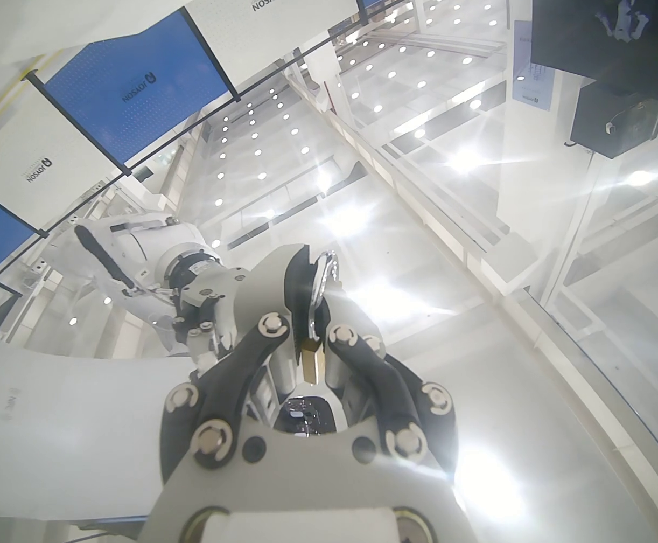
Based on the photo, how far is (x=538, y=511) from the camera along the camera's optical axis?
3.510 m

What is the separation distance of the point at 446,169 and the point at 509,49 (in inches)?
137.68

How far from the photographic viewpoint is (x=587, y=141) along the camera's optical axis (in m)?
2.748

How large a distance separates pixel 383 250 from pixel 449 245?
4.981ft

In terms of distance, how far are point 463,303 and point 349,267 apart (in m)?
2.647

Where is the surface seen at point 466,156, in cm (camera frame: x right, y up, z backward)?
(309.6, 259.6, -588.5)

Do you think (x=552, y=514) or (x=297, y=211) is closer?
(x=552, y=514)

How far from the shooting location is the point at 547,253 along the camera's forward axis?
171.10 inches

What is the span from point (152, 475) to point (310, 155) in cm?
861.2

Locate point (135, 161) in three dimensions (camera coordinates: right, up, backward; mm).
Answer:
(-2300, 1306, -2844)

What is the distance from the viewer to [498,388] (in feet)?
15.118

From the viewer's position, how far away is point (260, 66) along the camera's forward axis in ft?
7.925

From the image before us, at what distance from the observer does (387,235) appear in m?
6.737

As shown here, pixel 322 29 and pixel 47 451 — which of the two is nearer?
pixel 47 451

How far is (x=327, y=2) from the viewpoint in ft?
7.234

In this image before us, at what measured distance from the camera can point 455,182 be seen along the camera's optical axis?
613.6cm
